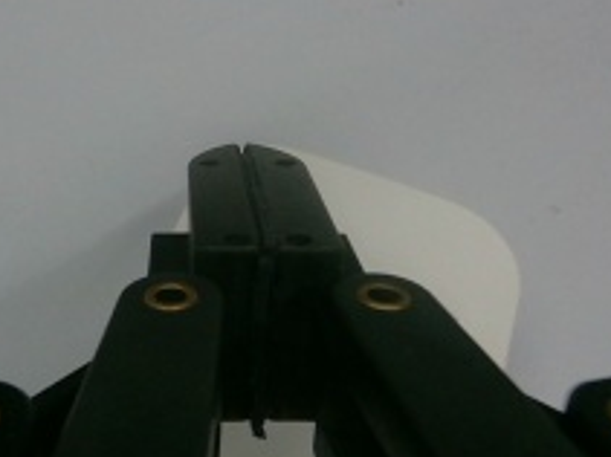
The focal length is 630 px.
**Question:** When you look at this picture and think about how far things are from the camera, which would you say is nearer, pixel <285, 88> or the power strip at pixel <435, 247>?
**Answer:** power strip at pixel <435, 247>

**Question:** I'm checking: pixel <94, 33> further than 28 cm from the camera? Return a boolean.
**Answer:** False

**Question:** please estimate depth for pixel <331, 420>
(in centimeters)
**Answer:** 8.2

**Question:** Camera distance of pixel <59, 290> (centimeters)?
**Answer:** 15.2

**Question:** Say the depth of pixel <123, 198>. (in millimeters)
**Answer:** 166

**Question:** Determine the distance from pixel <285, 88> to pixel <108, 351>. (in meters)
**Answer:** 0.140

